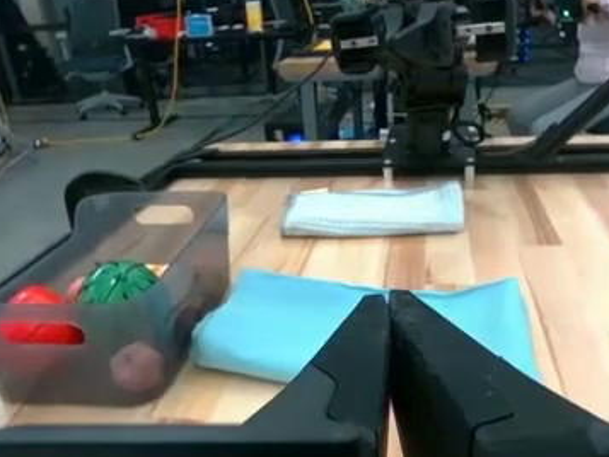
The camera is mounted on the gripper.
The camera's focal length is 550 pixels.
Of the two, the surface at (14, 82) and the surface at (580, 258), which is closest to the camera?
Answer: The surface at (580, 258).
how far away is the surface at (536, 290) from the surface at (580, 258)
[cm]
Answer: About 7.8 cm.
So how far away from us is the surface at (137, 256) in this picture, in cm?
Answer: About 54.0 cm.
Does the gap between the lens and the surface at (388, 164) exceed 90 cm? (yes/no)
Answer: No.
